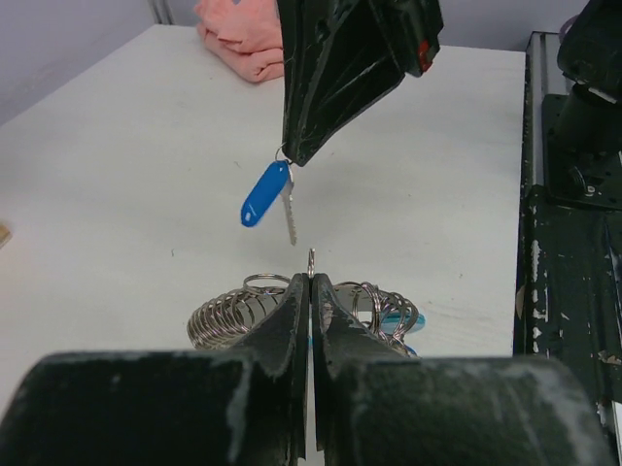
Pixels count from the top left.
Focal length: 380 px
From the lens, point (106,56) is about 27.0 in away.
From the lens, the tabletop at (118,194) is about 16.9 in away.
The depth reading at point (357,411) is 1.2 in.
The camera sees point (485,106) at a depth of 19.3 in.
